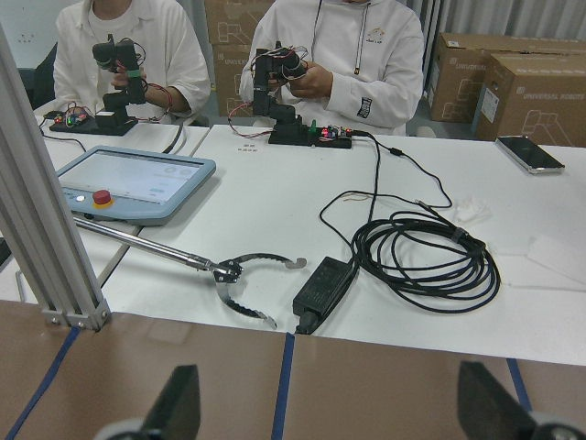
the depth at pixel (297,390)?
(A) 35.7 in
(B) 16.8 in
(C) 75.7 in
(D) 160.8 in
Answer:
(B)
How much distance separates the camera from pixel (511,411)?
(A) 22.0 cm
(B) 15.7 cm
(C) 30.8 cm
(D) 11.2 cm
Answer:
(D)
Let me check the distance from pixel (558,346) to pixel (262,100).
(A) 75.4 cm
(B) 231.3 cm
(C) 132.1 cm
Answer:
(A)
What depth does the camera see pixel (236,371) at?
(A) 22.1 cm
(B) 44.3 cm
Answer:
(B)
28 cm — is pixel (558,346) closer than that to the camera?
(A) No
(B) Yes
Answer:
(A)
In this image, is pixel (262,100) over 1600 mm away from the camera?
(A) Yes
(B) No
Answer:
(B)
